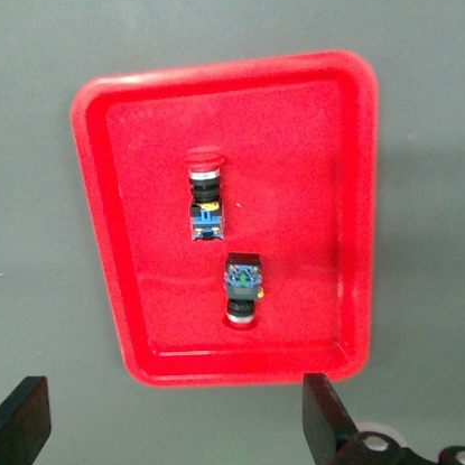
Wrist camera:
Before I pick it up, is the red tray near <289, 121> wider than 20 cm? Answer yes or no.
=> yes
